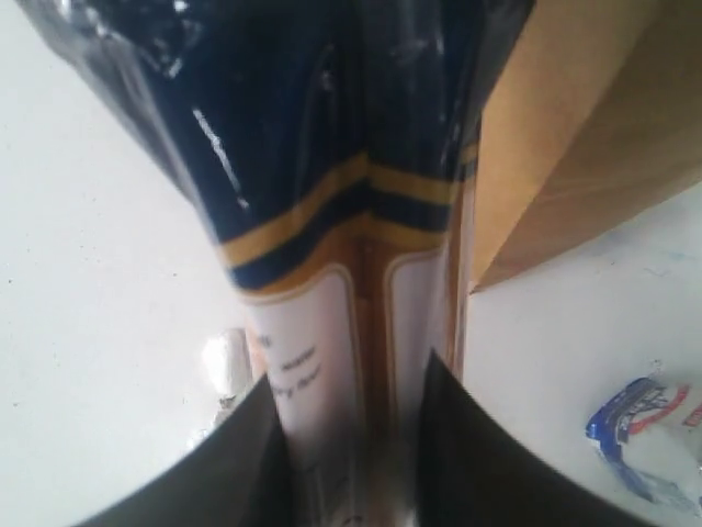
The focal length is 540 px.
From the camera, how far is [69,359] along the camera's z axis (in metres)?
0.304

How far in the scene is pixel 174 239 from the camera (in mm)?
322

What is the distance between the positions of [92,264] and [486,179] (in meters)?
0.240

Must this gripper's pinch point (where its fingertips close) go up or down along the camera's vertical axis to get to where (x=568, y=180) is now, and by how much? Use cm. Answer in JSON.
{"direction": "up", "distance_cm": 4.9}

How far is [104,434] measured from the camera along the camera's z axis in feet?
0.963

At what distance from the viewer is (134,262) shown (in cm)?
31.8

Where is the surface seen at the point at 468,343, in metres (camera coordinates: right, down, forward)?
(0.067, 0.058, 0.304)

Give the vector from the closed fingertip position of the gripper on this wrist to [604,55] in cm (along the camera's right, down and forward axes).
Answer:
(5.1, -7.0, -0.8)

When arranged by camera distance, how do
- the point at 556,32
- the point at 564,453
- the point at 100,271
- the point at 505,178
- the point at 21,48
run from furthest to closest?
the point at 21,48 → the point at 100,271 → the point at 564,453 → the point at 505,178 → the point at 556,32

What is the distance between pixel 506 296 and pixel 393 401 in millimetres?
228

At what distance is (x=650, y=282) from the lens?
1.020 ft

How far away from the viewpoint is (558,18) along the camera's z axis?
0.118 meters

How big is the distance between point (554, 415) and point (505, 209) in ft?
0.516

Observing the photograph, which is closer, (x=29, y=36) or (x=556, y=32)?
(x=556, y=32)

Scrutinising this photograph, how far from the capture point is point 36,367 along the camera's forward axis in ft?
0.996

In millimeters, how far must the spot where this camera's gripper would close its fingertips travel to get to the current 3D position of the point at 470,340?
198

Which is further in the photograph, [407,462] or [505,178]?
[505,178]

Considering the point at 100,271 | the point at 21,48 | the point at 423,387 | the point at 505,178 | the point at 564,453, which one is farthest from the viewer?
the point at 21,48

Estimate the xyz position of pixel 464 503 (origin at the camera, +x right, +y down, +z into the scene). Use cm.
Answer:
(1.3, 3.1, 6.4)

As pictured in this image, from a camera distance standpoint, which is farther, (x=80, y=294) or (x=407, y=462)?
(x=80, y=294)

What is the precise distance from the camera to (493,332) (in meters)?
0.305

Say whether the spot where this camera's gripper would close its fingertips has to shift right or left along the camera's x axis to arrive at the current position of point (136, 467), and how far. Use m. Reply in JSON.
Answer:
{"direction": "left", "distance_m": 0.115}

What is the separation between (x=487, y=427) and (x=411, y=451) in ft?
0.084

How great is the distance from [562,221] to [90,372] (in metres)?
0.258

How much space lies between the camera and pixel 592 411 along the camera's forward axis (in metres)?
0.292

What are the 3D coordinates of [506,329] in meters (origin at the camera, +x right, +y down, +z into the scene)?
(0.088, 0.051, 0.305)

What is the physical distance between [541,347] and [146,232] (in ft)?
0.780
